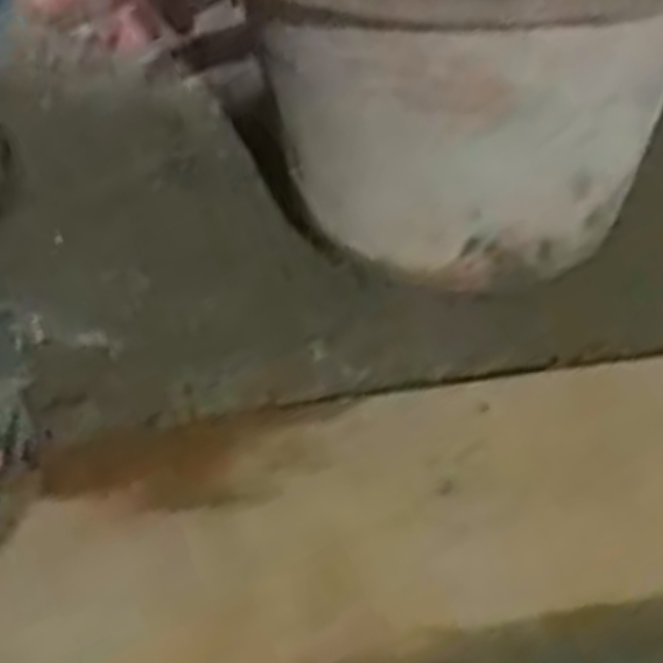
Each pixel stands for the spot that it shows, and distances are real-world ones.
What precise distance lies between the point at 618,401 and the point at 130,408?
0.201 m

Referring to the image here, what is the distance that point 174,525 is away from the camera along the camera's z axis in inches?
19.09

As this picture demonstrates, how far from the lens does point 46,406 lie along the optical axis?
0.534 metres

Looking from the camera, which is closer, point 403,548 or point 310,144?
point 403,548

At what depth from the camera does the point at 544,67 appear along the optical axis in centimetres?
48.1

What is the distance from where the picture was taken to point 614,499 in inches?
19.48

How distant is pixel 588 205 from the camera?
1.842ft

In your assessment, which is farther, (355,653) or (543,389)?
(543,389)

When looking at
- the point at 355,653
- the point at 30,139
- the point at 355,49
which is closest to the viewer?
the point at 355,653

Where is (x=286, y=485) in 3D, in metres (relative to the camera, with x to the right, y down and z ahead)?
(-0.017, 0.058, 0.500)

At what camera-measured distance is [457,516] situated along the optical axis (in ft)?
1.588

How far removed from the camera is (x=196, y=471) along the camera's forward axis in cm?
51.2

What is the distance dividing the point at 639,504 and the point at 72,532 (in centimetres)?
21.1

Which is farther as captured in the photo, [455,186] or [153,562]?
[455,186]

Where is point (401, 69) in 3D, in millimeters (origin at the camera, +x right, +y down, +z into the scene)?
(27, -101, 496)

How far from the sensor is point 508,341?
561mm

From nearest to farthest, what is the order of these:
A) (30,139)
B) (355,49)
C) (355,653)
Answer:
(355,653), (355,49), (30,139)

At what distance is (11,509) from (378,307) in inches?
7.36

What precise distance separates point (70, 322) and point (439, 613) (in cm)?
22.2

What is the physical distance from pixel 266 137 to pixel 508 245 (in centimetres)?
16.0

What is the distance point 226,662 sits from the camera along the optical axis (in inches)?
17.22

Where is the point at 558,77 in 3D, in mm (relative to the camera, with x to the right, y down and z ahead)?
(86, -96, 487)

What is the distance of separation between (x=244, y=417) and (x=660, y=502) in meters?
0.170
